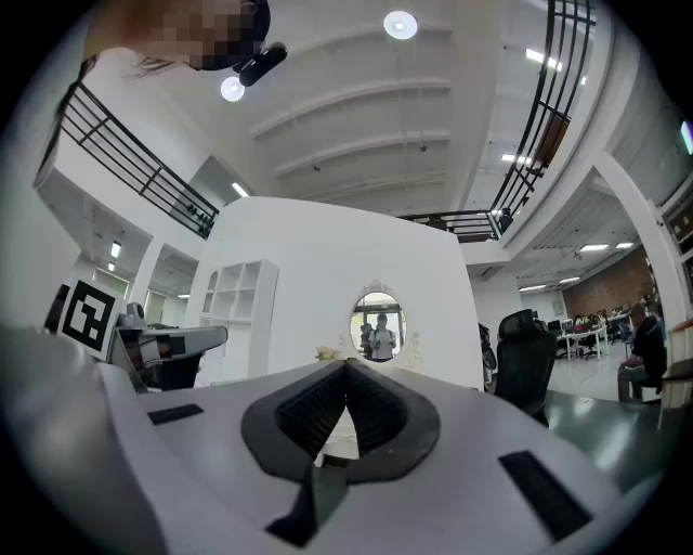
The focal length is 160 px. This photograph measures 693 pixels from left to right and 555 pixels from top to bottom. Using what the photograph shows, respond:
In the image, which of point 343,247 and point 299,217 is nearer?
point 343,247

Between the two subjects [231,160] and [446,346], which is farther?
[231,160]

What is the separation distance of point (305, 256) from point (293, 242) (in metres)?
0.292

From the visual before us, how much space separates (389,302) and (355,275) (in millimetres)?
381

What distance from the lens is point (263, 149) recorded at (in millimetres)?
3949

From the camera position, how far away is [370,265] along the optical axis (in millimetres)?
1474

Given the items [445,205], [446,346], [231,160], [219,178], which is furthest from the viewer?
[445,205]

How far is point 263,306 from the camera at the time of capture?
1482 millimetres

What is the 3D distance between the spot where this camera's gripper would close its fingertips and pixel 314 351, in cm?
135.2

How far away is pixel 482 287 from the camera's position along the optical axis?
3399 mm

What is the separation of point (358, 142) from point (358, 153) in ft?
1.036

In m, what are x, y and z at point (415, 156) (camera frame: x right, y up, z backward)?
(2.029, 3.631, -4.042)

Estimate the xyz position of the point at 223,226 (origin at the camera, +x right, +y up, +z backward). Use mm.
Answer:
(-2284, 955, -2522)

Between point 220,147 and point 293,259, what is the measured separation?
4.241 m

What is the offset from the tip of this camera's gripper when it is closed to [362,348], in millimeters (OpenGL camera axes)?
(125, -516, -1146)

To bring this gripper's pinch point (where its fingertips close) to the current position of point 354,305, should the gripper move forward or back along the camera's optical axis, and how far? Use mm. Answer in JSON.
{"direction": "forward", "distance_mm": 1260}

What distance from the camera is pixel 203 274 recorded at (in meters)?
2.163

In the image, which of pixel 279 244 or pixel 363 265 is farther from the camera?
pixel 279 244

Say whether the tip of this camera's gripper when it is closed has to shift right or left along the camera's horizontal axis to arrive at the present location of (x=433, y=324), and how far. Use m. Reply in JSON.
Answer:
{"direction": "right", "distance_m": 0.674}

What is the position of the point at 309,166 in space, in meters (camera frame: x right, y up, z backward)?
(-1.212, 3.519, -4.519)

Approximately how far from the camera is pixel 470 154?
3.071m

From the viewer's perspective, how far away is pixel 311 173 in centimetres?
474.2

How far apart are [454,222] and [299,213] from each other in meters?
3.434

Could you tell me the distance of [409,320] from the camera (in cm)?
119.5

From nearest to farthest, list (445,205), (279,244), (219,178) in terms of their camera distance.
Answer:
(279,244) → (219,178) → (445,205)

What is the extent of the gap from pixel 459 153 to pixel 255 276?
570.7 cm

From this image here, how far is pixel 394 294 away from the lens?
1.300m
